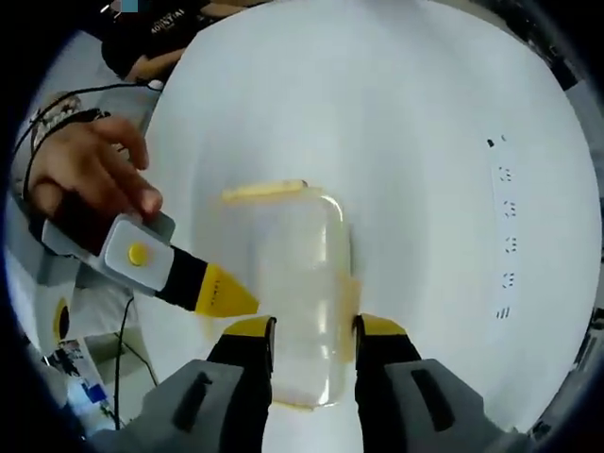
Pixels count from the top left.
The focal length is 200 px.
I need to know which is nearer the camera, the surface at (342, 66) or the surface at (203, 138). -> the surface at (342, 66)
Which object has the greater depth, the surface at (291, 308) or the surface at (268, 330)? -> the surface at (291, 308)
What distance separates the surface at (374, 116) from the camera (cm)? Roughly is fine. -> 19 cm
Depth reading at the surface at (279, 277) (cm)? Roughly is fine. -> 20 cm
